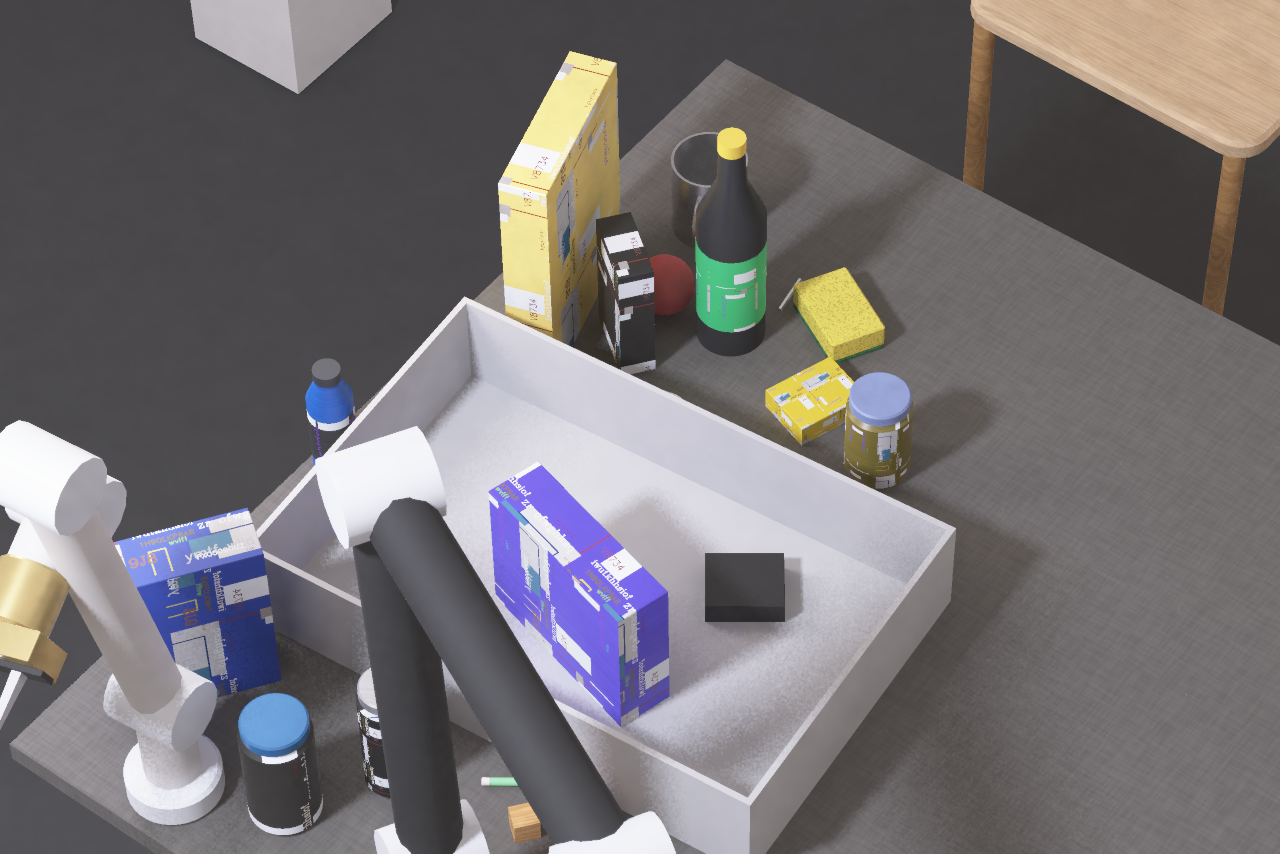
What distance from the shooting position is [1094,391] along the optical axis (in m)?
4.241

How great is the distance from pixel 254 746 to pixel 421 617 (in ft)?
1.682

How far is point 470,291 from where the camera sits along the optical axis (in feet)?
17.393

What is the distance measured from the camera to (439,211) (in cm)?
539.8

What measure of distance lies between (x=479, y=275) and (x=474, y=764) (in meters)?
1.489

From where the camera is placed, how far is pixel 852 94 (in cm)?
553.4

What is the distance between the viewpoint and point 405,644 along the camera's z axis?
3.462 metres

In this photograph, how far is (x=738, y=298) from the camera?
4.209 metres

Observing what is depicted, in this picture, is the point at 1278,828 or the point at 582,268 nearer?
the point at 1278,828

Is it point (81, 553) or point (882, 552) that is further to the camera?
point (882, 552)

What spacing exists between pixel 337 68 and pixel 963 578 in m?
1.813

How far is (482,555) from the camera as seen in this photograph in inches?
161.54

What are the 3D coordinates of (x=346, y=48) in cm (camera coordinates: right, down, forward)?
(-41.8, -53.9, 559.3)

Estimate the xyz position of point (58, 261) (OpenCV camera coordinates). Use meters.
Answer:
(-0.792, -0.225, 5.347)

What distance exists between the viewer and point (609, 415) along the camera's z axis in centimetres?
416.7

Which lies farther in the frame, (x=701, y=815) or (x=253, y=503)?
(x=253, y=503)

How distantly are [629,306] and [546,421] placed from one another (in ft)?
0.514

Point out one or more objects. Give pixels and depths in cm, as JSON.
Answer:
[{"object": "box", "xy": [561, 199], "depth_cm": 409.6}, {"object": "jar", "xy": [279, 764], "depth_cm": 378.4}]
